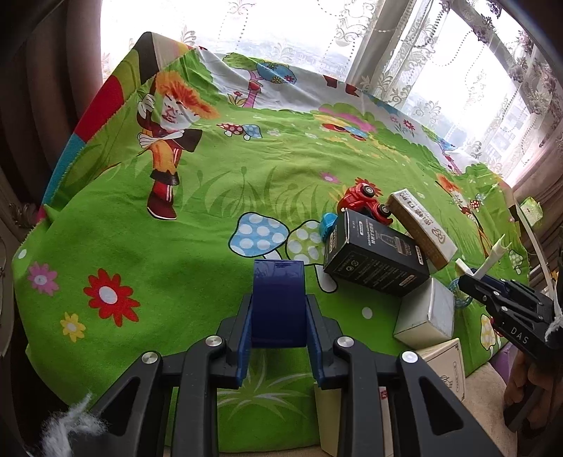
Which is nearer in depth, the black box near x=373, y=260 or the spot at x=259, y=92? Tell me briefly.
Looks like the black box near x=373, y=260.

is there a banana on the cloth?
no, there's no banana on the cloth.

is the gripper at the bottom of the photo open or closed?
partly open, around a dark blue object

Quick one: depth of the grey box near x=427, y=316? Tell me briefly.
Close to 120 mm.

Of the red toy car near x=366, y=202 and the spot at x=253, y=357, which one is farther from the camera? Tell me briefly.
the red toy car near x=366, y=202

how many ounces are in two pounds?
there are 32 ounces in two pounds.

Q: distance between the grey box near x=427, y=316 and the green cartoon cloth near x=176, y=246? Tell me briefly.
About 183 mm, straight-line.

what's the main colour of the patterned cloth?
the patterned cloth is mostly green.

